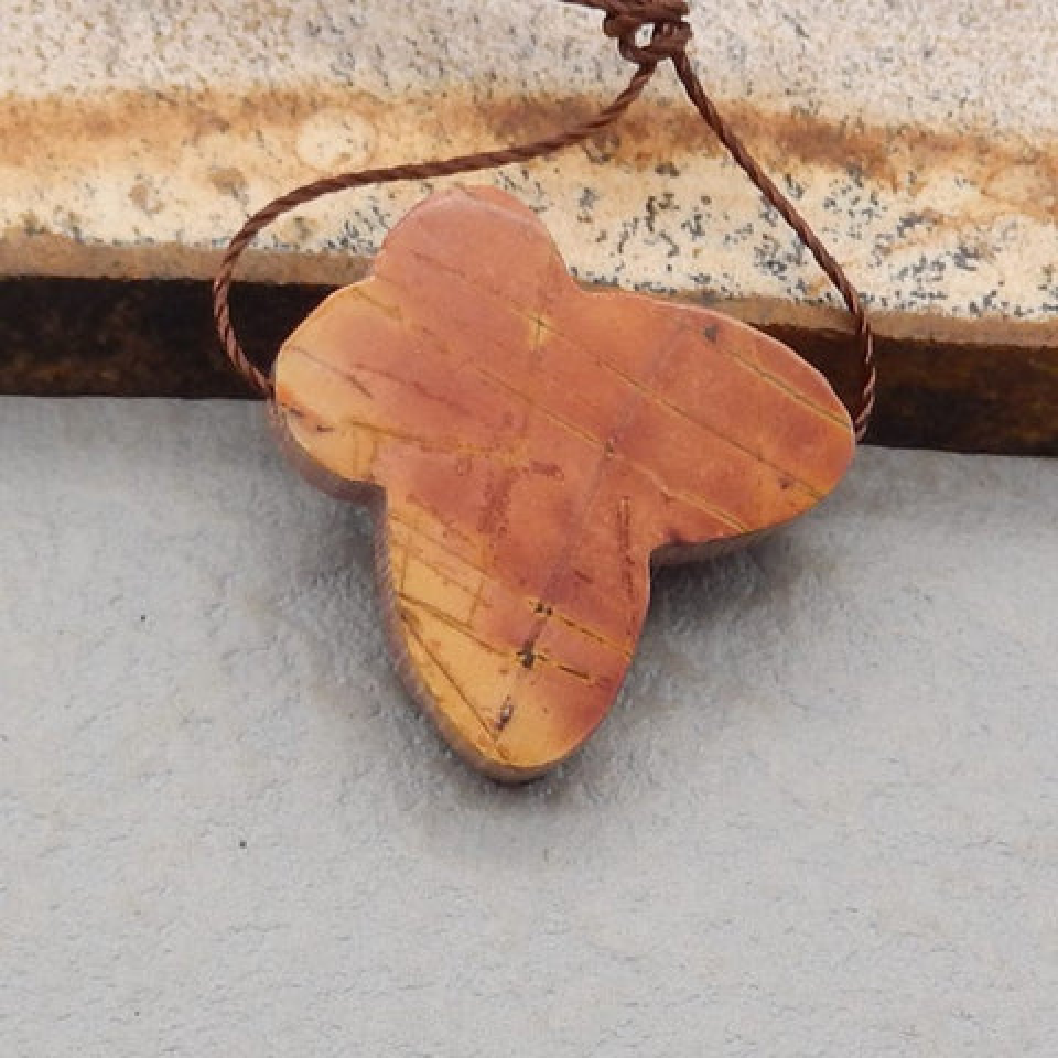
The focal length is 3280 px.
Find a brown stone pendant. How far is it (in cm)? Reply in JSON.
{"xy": [538, 463], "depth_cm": 22.1}
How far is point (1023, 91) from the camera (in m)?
0.244
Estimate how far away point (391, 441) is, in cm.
21.9
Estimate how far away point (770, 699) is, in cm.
23.0
